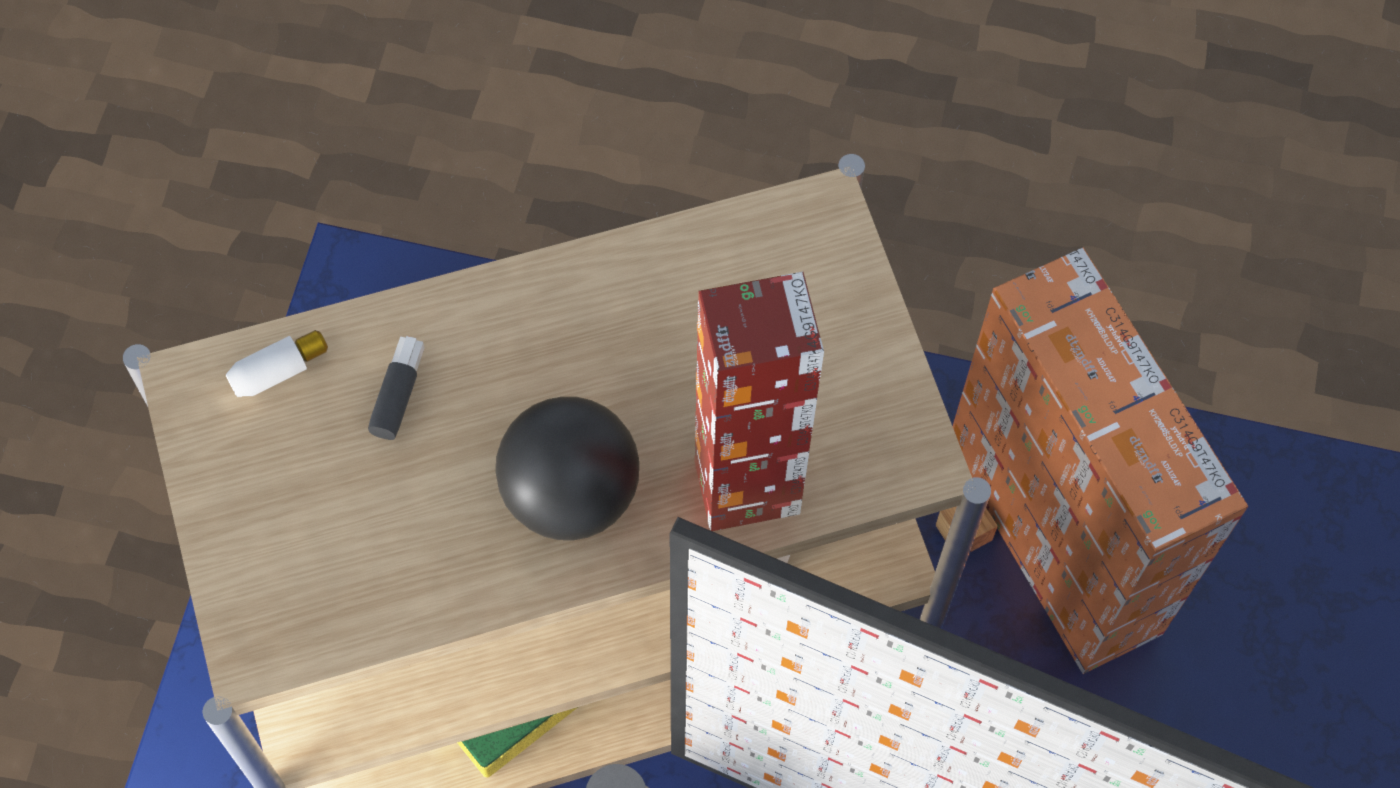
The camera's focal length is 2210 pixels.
From the camera, how far is the surface at x=1033, y=453?
=> around 1258 mm
How far off is the plug at pixel x=275, y=363 from whoever took this picture?
=> around 1061 mm
Tell me the distance from the viewpoint to the box at pixel x=755, y=398.
=> around 911 mm
From the camera's point of view, which is nearer: the surface at x=963, y=156 or the ball at pixel x=567, y=468?
=> the ball at pixel x=567, y=468
What is the direct line distance between the ball at pixel x=567, y=468 and the surface at x=963, y=156?
=> around 1593 mm
